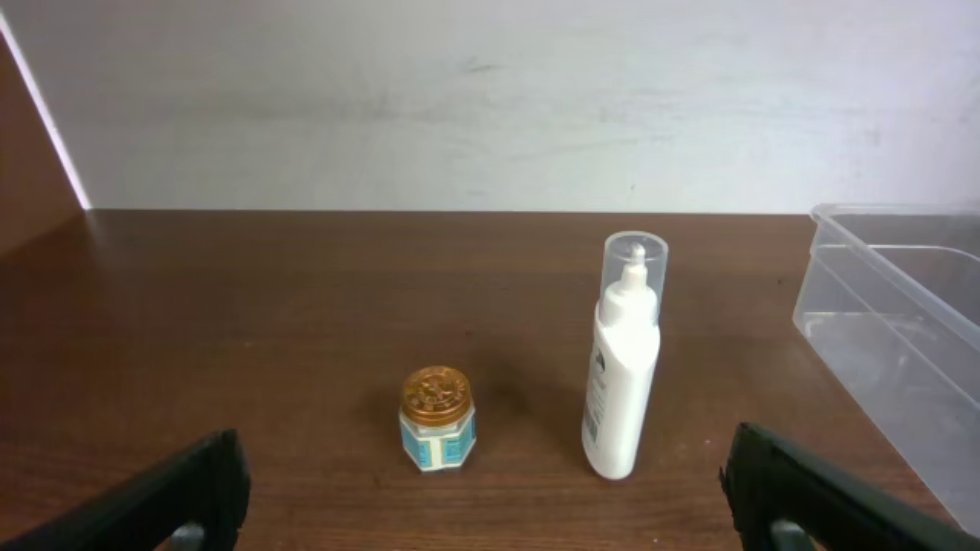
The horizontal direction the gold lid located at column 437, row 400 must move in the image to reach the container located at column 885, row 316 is right.
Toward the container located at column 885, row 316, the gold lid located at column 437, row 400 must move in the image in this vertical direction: up.
